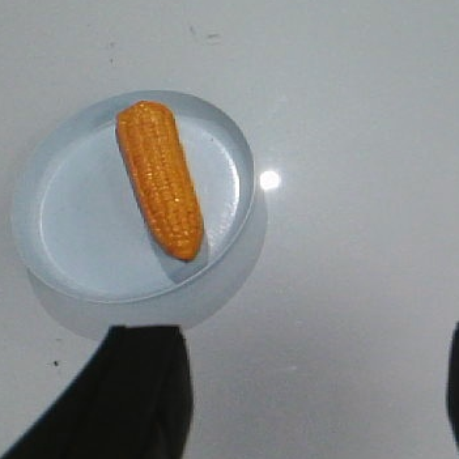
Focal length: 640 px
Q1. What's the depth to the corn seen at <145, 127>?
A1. Approx. 47.7cm.

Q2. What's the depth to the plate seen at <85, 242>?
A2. Approx. 48.3cm.

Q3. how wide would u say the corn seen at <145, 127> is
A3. Approx. 3.9cm.

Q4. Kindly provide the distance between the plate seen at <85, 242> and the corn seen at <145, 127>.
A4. Approx. 9.7cm.

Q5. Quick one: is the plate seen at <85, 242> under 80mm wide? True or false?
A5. False.

